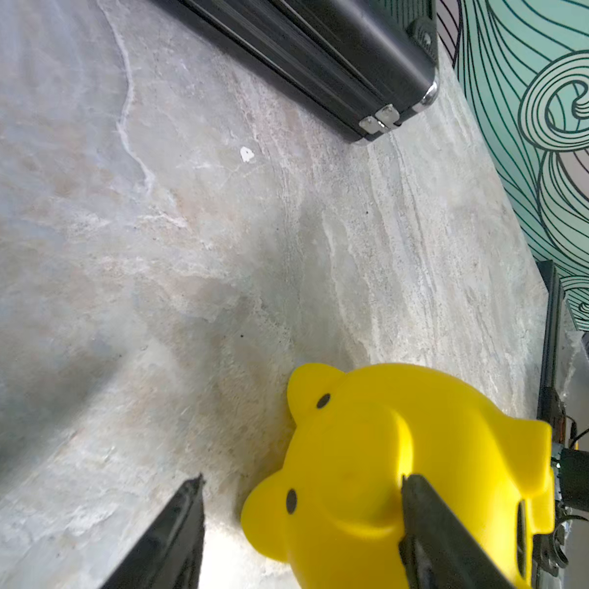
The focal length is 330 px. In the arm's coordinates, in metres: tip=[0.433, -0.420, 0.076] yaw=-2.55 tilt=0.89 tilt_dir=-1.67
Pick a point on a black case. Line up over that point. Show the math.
Black case: at (353, 52)
Where the gripper would land: (207, 445)
Gap right in the picture ≈ 0.048 m
Gap up in the picture ≈ 0.179 m
Picture right, in the arm's axes = (cos(yaw), sin(yaw)) = (cos(-2.55), sin(-2.55)) = (-0.830, -0.558)
Picture up, in the arm's axes = (-sin(yaw), cos(yaw)) = (0.558, -0.830)
Move = gap right × picture right + gap up × picture up = 0.048 × (-0.830, -0.558) + 0.179 × (0.558, -0.830) = (0.060, -0.175) m
Target = tip + move = (0.433, -0.420) + (0.060, -0.175) = (0.493, -0.595) m
Length of the move = √(0.060² + (-0.175)²) = 0.185 m
Lined up already (within 0.02 m)? 0.185 ≥ 0.02, so no
